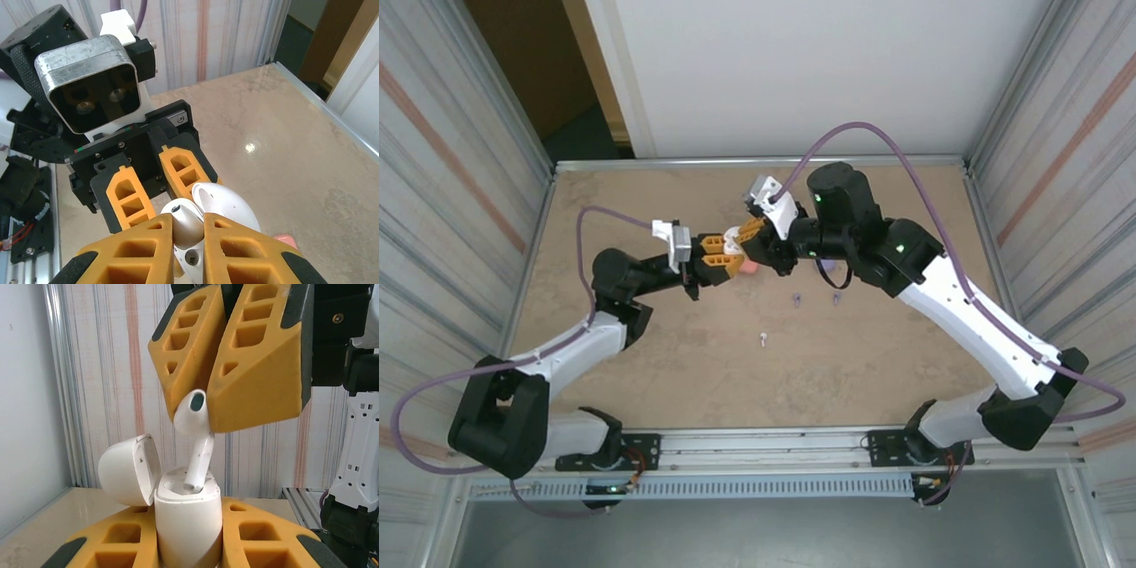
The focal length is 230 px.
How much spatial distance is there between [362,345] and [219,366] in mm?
372

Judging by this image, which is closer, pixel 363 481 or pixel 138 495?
pixel 138 495

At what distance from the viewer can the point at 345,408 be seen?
0.683m

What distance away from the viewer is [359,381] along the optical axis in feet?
1.234

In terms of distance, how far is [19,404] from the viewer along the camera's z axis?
0.693 meters

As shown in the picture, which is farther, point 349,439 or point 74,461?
point 74,461

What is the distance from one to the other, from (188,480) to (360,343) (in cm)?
38.4

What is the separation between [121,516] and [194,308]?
0.303ft

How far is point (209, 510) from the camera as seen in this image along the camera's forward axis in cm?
6.5

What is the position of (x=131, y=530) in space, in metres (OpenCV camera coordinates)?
(-0.017, 0.033, 0.072)

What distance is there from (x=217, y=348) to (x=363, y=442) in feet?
1.305

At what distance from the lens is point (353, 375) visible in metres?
0.380

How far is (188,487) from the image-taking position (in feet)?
0.229

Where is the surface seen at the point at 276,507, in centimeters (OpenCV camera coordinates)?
(25.4, 23.3, 66.1)

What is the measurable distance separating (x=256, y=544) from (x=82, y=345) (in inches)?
33.42

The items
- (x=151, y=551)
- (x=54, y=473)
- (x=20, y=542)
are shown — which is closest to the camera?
(x=151, y=551)

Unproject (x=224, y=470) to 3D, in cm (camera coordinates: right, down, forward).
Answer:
(12.6, 14.9, 78.4)

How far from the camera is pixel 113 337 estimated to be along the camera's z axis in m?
0.745

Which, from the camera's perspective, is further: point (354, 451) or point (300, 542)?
point (354, 451)

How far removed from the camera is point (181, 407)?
7.6cm

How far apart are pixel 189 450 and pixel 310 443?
385 mm

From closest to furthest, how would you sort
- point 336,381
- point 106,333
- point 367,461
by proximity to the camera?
point 336,381 < point 367,461 < point 106,333

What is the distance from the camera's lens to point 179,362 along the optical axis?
0.274 ft
